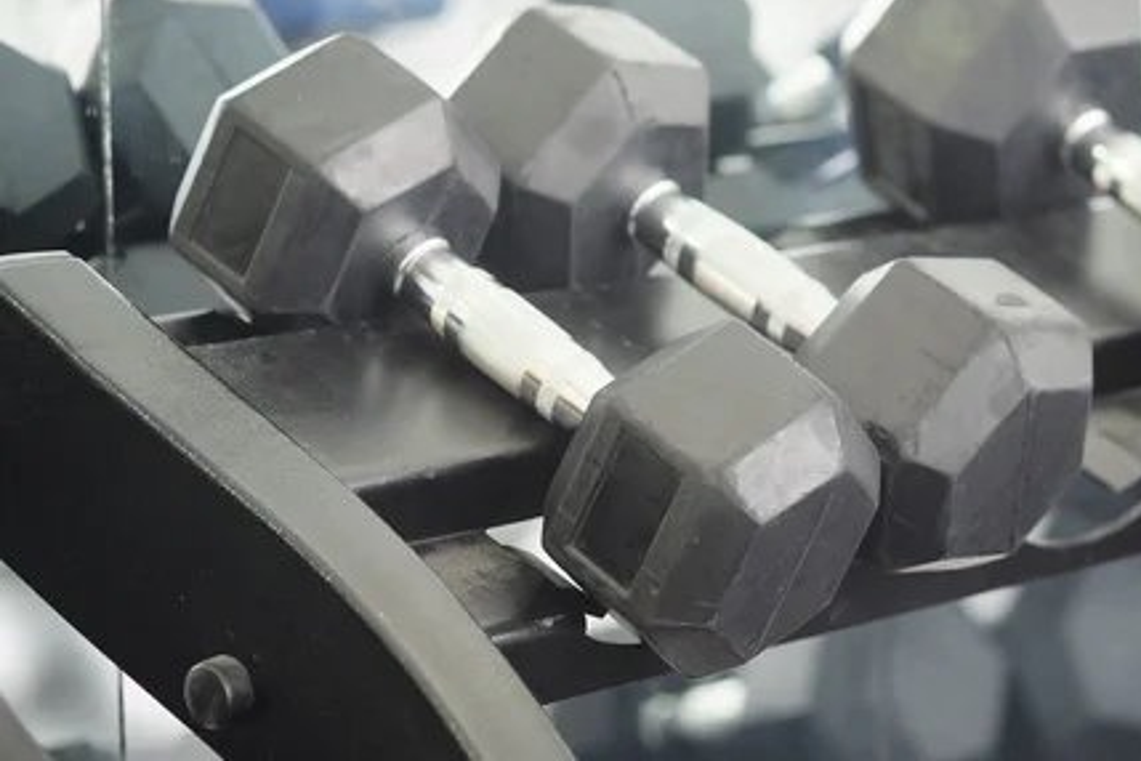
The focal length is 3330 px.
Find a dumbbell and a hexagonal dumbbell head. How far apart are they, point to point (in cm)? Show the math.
Dumbbell: at (650, 443), depth ≈ 126.6 cm
Hexagonal dumbbell head: at (714, 498), depth ≈ 124.9 cm
Difference in the image plane ≈ 3.2 cm
Depth difference = 126.6 - 124.9 = 1.7 cm
Total distance = √(difference in the image plane² + depth difference²) = √(3.2² + 1.7²) = 3.6 cm
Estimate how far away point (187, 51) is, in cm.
147.4
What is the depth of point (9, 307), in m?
1.28
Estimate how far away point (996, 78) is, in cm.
151.7
